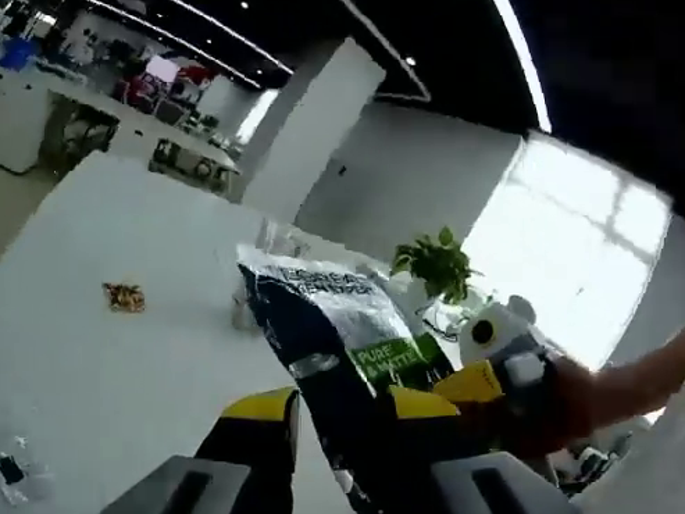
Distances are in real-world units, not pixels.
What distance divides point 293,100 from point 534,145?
244.9 centimetres

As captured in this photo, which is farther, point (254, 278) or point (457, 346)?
point (457, 346)

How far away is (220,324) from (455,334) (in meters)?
0.983

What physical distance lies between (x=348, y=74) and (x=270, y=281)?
310.1 centimetres

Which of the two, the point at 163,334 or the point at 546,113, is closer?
the point at 163,334

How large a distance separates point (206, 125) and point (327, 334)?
16.637ft

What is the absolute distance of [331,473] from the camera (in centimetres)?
27.7

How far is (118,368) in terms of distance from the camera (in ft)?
0.782

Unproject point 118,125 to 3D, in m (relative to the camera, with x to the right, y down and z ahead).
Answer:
(-1.632, -0.960, 1.524)

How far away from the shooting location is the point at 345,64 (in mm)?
2525

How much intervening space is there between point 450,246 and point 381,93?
3.067 metres

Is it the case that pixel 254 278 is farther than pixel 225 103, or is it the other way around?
pixel 225 103

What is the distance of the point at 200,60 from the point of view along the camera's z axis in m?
4.142

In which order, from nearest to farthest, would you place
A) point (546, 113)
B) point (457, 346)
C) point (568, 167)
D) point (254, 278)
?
point (254, 278) < point (457, 346) < point (546, 113) < point (568, 167)

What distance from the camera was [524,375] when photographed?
0.505 ft

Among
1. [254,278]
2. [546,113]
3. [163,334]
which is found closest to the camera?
[254,278]

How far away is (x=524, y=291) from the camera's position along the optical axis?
214.8cm

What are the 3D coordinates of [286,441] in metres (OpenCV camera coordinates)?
(-0.017, 0.056, 0.076)

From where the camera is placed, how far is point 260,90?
4.878 metres

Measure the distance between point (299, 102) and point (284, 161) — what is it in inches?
24.20

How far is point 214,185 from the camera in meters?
3.680

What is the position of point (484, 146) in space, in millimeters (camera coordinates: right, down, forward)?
(1477, -1141, 2649)

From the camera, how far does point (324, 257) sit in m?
1.192
